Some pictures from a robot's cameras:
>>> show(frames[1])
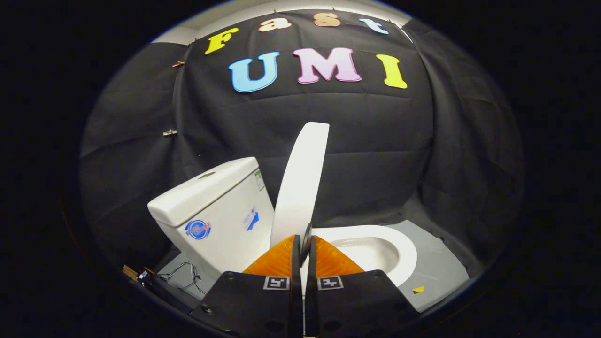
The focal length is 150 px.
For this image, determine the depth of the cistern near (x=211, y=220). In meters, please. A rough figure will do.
Measured from the camera, the cistern near (x=211, y=220) is 0.23m away.
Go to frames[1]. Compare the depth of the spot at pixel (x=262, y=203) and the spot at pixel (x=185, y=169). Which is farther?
As for the spot at pixel (x=262, y=203) and the spot at pixel (x=185, y=169), the farther away is the spot at pixel (x=185, y=169).
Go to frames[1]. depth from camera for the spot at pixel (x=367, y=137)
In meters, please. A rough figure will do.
The range from the camera to the spot at pixel (x=367, y=137) is 0.72m.
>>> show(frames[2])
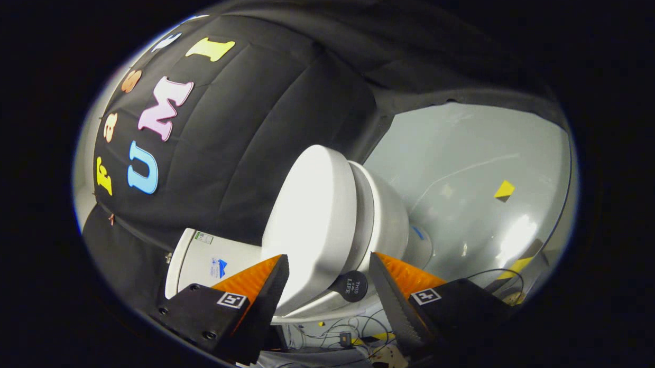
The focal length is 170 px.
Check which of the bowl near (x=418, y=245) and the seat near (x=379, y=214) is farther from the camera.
Comparing how far the bowl near (x=418, y=245) and the seat near (x=379, y=214) are from the camera, the farther is the bowl.
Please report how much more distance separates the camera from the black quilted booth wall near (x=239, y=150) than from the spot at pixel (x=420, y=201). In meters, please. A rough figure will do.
The additional distance from the camera to the black quilted booth wall near (x=239, y=150), beyond the spot at pixel (x=420, y=201), is 0.26m.
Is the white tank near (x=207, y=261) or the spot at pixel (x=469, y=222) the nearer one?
Of the white tank near (x=207, y=261) and the spot at pixel (x=469, y=222), the shallower in depth is the spot at pixel (x=469, y=222).
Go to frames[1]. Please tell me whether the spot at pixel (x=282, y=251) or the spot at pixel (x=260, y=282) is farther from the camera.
Of the spot at pixel (x=282, y=251) and the spot at pixel (x=260, y=282), the camera is farther from the spot at pixel (x=282, y=251).
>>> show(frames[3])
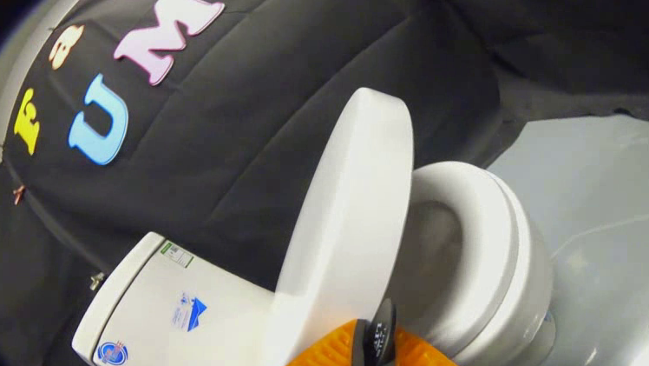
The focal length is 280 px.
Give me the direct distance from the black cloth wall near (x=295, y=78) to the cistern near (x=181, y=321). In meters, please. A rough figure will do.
The actual distance between the black cloth wall near (x=295, y=78) and the cistern near (x=181, y=321) is close to 0.65m.
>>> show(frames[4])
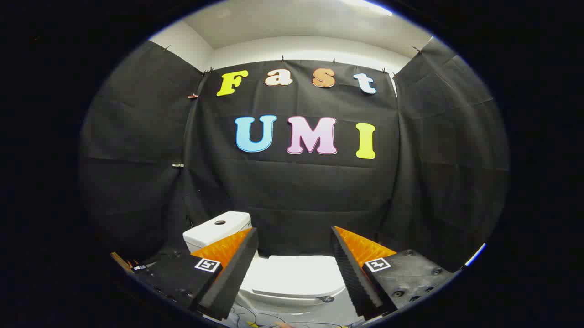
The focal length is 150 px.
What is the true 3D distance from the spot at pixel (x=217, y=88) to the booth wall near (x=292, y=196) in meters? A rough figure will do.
The actual distance between the spot at pixel (x=217, y=88) and the booth wall near (x=292, y=196) is close to 1.31m.
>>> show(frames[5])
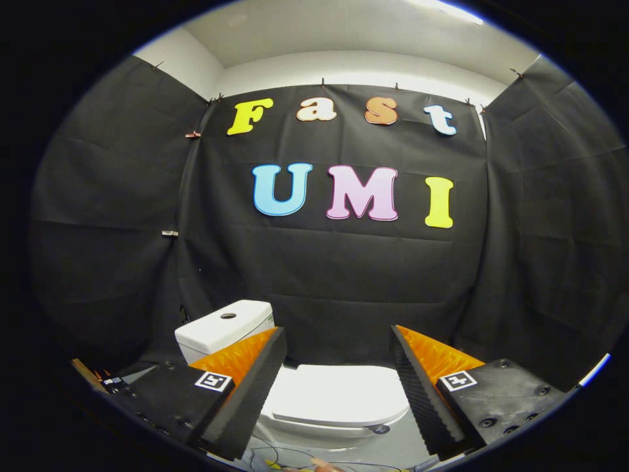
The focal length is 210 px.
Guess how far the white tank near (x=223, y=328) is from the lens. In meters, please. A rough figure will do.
The distance from the camera to the white tank near (x=223, y=328) comes out to 0.40m.
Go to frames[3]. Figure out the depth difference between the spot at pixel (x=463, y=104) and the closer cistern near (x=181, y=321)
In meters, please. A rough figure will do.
Along the depth axis, the spot at pixel (x=463, y=104) lies beyond the cistern near (x=181, y=321) by 0.39m.
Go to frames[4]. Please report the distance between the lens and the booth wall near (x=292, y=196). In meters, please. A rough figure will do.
The booth wall near (x=292, y=196) appears at a camera distance of 0.96m.
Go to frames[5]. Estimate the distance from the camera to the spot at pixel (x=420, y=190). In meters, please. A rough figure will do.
The spot at pixel (x=420, y=190) has a depth from the camera of 0.96m.
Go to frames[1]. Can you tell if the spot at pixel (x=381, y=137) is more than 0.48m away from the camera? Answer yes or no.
Yes
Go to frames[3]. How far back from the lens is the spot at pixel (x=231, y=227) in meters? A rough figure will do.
From where the picture was taken, the spot at pixel (x=231, y=227) is about 0.83m away.
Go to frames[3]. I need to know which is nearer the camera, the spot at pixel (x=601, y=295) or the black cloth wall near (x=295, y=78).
Of the spot at pixel (x=601, y=295) and the black cloth wall near (x=295, y=78), the one in front from the camera's view is the spot at pixel (x=601, y=295).
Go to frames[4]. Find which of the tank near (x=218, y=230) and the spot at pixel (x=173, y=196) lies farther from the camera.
When the tank near (x=218, y=230) and the spot at pixel (x=173, y=196) are compared by camera distance, the farther is the spot at pixel (x=173, y=196).
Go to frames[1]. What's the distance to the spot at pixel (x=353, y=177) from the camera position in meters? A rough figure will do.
The distance between the lens and the spot at pixel (x=353, y=177) is 0.79m.
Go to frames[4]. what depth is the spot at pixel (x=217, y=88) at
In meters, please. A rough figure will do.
The distance from the camera to the spot at pixel (x=217, y=88) comes out to 1.07m.
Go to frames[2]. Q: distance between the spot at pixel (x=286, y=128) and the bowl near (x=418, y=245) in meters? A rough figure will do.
The spot at pixel (x=286, y=128) and the bowl near (x=418, y=245) are 0.67m apart.
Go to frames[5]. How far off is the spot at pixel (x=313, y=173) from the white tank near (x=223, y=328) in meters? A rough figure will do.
Measured in 3D, the distance from the white tank near (x=223, y=328) to the spot at pixel (x=313, y=173) is 0.89m.
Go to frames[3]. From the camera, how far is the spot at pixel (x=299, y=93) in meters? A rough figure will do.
Measured from the camera, the spot at pixel (x=299, y=93) is 0.71m away.
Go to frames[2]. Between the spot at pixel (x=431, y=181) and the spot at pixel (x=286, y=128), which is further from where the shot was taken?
When the spot at pixel (x=286, y=128) and the spot at pixel (x=431, y=181) are compared by camera distance, the farther is the spot at pixel (x=286, y=128).
